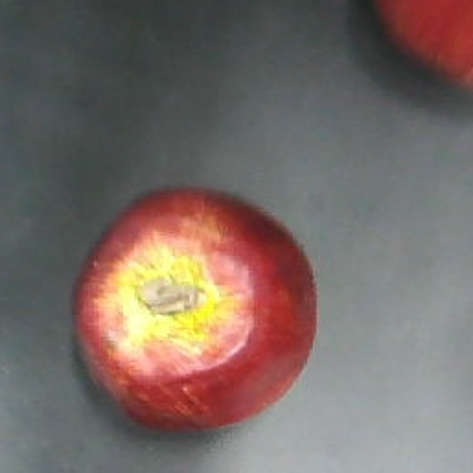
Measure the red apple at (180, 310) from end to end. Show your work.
Actual size ≈ 7.3 cm
Endpoints: (76, 310), (315, 310)
Apparent size = 315 - 76 = 239 px
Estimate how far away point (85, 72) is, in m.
0.328
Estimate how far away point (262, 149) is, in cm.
32.6
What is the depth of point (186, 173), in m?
0.326
